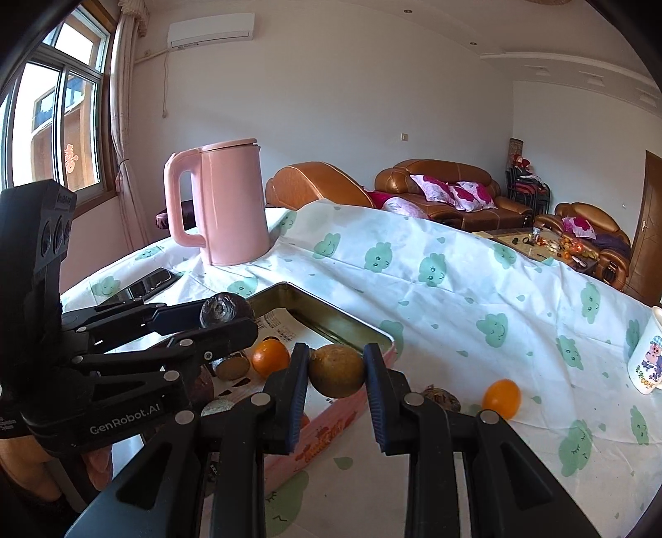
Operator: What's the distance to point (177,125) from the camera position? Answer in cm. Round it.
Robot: I'd say 160 centimetres.
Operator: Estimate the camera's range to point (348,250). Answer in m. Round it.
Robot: Approximately 0.43 metres.
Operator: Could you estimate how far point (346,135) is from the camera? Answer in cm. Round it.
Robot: Around 228 centimetres.
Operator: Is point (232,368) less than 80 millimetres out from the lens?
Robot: Nope.
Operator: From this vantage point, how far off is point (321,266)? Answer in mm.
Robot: It's 394 millimetres away.
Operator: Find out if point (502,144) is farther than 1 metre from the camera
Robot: Yep.
